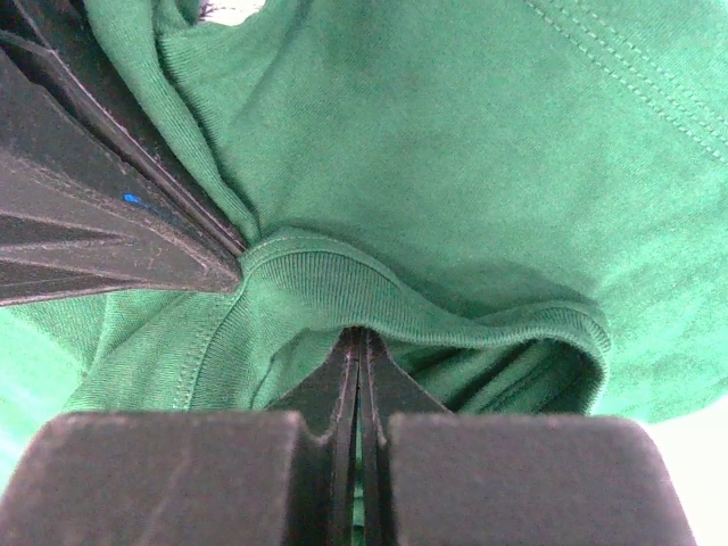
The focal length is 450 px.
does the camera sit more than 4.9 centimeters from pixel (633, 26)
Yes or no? Yes.
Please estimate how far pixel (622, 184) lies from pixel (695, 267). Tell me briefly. About 3.7 centimeters.
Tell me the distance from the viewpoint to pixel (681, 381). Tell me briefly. Estimated at 15.1 centimeters.
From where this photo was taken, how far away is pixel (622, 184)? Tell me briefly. Its depth is about 12.2 centimeters.
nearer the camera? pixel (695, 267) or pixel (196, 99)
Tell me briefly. That would be pixel (196, 99).
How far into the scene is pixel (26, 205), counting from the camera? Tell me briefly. Depth: 8.8 centimeters.
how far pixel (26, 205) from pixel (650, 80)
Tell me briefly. I'd say 14.3 centimeters.
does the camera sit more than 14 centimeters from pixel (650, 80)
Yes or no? No.
